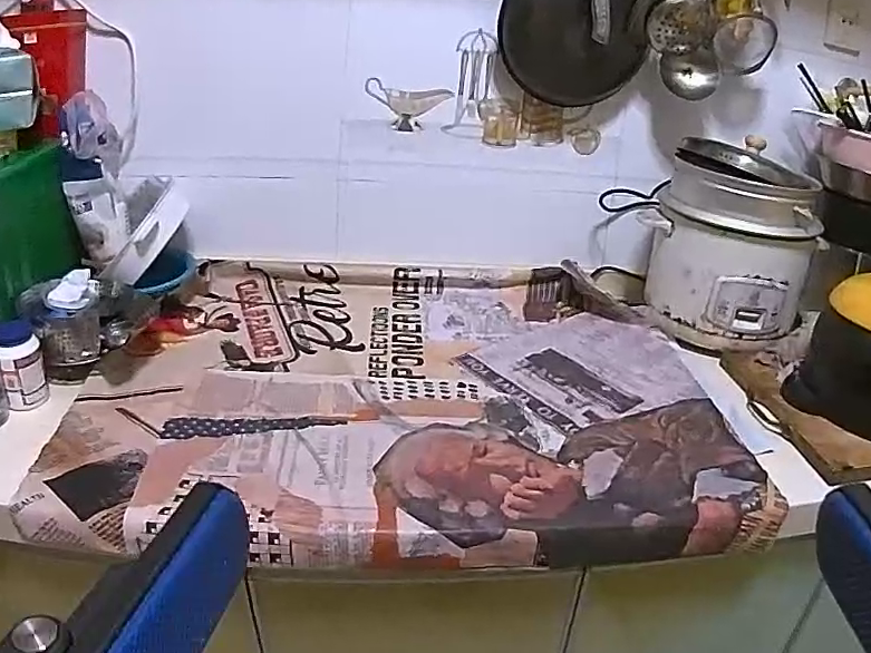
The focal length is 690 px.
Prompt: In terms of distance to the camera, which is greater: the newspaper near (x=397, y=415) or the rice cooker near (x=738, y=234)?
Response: the rice cooker

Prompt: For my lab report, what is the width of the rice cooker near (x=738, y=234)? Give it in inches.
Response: 9.4 inches

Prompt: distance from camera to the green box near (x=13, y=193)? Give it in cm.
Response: 63.4 centimetres

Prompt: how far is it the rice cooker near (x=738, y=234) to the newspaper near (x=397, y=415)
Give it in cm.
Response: 49.4 centimetres

